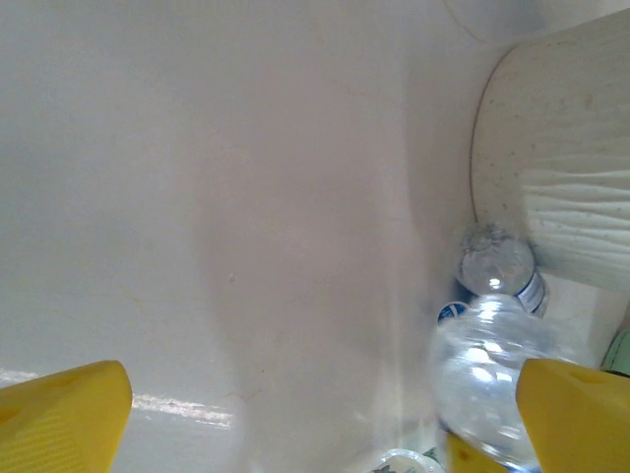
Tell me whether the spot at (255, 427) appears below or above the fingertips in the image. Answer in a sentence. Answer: The spot at (255, 427) appears below the fingertips in the image.
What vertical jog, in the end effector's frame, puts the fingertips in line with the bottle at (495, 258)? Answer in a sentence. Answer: Shift 6.5 centimeters down.
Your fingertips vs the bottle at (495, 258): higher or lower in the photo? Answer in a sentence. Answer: The fingertips are lower in the photo.
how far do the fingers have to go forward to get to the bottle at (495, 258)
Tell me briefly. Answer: 17.9 centimeters or so.
